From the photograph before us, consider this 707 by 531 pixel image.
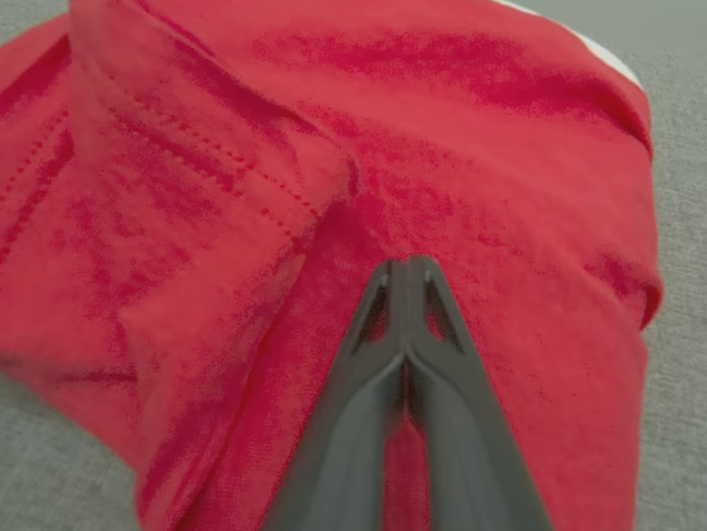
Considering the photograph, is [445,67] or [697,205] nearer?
[445,67]

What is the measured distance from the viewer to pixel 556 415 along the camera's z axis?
97 mm

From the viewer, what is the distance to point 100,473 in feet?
0.388

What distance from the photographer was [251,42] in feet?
0.412

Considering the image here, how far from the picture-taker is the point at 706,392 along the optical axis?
13.1 centimetres

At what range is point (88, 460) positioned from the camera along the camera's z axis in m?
0.120

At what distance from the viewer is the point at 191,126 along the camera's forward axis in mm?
98

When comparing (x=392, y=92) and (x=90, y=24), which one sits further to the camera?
(x=392, y=92)

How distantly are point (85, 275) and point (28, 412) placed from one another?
4.3 cm

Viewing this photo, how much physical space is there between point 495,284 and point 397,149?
1.36 inches

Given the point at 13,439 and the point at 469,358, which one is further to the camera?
the point at 13,439

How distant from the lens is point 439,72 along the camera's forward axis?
0.435 feet

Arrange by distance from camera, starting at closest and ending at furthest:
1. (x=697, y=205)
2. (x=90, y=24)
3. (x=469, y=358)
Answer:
1. (x=469, y=358)
2. (x=90, y=24)
3. (x=697, y=205)

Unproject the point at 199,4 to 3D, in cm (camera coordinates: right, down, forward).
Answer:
(-3.9, -6.5, 13.4)

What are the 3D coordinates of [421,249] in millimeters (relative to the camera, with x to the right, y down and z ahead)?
(14, -3, 106)

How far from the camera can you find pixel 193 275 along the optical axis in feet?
0.311

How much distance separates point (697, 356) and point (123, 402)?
137 millimetres

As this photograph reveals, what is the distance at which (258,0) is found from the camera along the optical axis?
13.5 centimetres

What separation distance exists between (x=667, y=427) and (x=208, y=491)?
10.4cm

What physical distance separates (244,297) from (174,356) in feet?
0.048

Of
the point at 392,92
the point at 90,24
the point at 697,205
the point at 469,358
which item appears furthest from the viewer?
the point at 697,205

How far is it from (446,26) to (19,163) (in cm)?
10.1

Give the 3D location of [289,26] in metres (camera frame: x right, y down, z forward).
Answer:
(-0.015, -0.058, 0.129)
